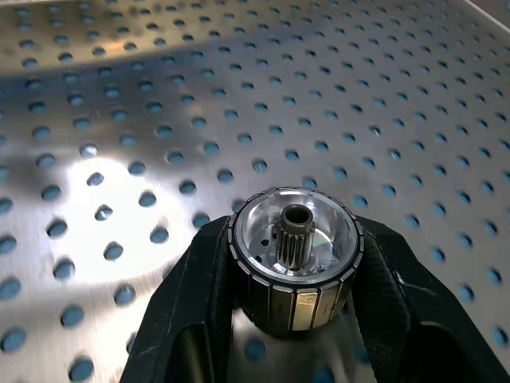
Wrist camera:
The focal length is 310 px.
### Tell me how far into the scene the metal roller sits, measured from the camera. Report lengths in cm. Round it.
8 centimeters

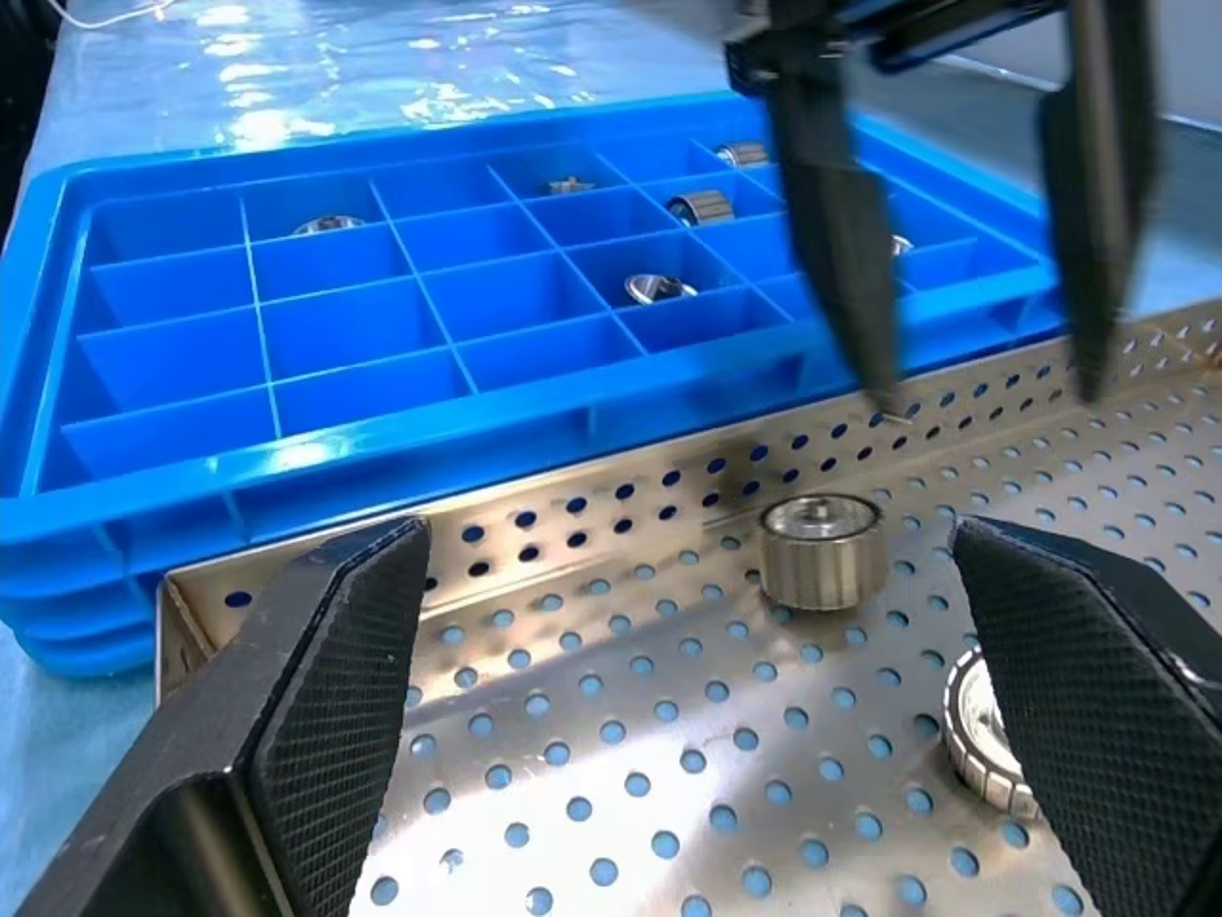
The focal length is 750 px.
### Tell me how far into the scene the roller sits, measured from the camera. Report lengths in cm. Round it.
20 centimeters

